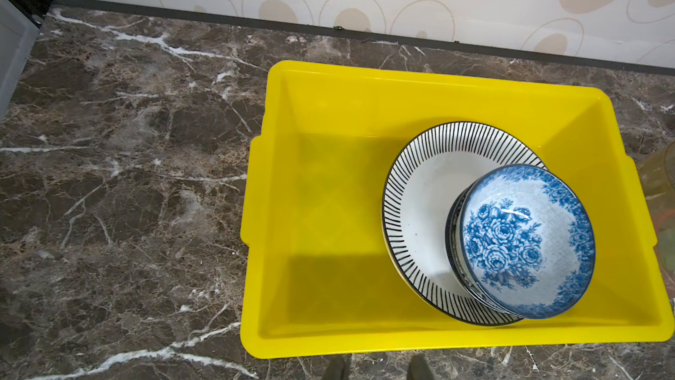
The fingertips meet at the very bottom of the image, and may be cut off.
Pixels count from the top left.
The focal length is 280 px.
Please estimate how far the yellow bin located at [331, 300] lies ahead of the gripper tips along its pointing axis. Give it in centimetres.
~16.8 cm
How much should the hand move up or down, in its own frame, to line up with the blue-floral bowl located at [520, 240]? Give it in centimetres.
5.0 cm down
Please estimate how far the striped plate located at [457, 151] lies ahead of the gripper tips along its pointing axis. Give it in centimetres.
~25.6 cm
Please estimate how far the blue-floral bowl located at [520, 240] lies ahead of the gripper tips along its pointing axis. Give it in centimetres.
~16.5 cm
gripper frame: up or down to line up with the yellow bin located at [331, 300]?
down
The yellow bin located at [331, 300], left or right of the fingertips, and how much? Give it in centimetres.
4.5 cm left
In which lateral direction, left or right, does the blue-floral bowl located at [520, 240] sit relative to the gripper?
right
